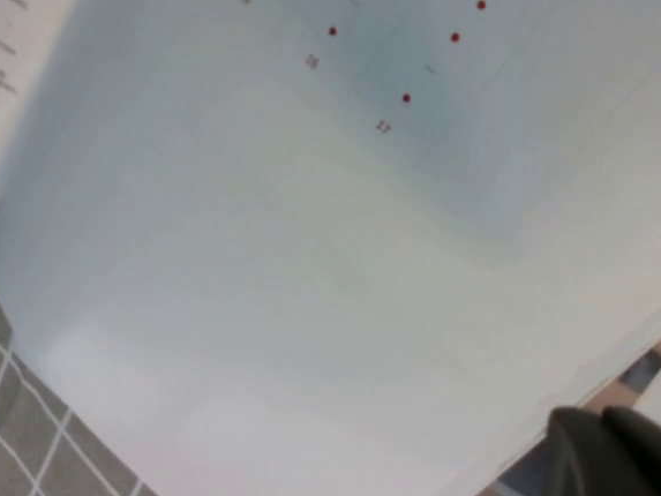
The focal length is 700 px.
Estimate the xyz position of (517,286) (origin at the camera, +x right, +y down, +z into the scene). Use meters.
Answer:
(0.046, 0.010, 0.172)

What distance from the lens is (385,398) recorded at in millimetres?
191

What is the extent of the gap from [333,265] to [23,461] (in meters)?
0.225

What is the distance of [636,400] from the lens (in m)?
0.166

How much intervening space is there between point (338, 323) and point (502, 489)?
0.204 feet

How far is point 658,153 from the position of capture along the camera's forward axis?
157 mm

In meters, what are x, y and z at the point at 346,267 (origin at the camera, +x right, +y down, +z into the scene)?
(0.004, 0.005, 0.193)

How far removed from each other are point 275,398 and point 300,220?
5.5cm

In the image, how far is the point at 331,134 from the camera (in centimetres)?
19.2

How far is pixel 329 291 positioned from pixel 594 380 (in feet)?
0.236

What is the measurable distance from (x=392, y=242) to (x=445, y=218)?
0.016 metres

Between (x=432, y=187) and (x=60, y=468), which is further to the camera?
(x=60, y=468)

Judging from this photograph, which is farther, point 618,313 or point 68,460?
point 68,460

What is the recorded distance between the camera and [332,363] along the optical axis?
19.8 cm

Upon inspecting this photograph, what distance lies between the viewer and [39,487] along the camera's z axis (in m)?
0.327

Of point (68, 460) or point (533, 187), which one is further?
point (68, 460)

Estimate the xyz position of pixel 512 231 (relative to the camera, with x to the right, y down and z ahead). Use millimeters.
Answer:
(44, -4, 172)

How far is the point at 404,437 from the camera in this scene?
19.0 centimetres

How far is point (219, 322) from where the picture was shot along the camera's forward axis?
218mm

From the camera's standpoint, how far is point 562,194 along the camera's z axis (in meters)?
0.166

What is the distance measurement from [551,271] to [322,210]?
0.063 meters
